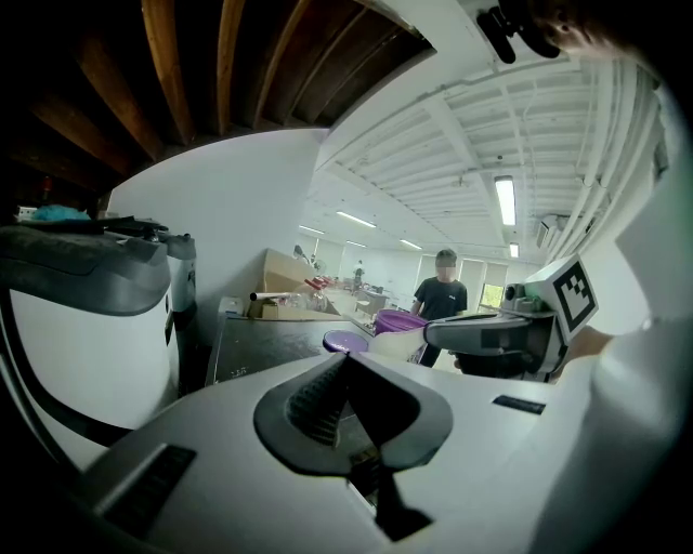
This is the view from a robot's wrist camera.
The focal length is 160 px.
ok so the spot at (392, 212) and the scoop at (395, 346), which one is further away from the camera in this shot spot at (392, 212)
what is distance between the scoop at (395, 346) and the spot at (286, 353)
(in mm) 353
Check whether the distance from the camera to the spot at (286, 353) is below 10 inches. No
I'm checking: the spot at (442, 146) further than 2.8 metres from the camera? No
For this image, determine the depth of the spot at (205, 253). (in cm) 109.8
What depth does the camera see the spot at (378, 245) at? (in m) 5.183
